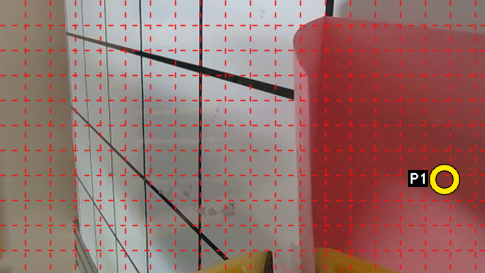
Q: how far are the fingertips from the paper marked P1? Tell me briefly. From the end effector fingertips to the paper marked P1 it is 4.9 centimeters.
